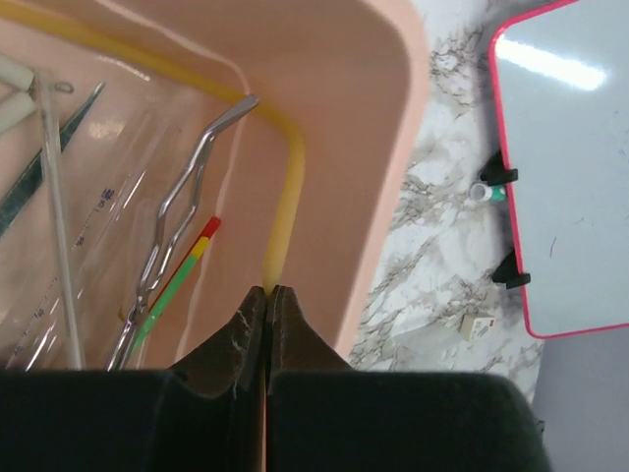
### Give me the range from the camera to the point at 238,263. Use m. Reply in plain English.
The camera sees the point at 238,263 at a depth of 0.217 m.

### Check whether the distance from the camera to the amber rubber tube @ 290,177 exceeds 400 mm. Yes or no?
no

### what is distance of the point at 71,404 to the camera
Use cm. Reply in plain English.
The distance between the lens and the point at 71,404 is 3.1 cm.

